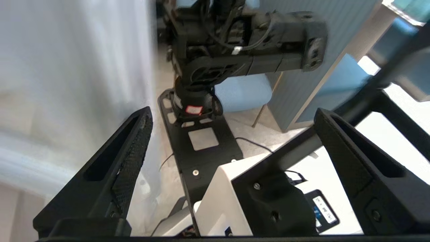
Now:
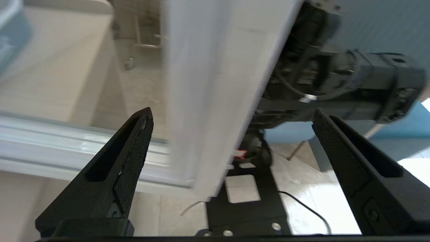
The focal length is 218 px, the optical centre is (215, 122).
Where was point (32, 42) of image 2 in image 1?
out of view
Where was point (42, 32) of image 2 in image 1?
out of view
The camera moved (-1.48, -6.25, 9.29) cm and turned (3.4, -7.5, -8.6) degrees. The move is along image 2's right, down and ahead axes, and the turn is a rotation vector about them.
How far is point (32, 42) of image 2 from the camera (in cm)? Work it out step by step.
Same point in image 1: out of view, so can't triangulate
Depth ≈ 45.9 cm
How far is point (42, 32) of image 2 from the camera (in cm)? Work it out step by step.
Same point in image 1: out of view, so can't triangulate
Depth ≈ 49.2 cm
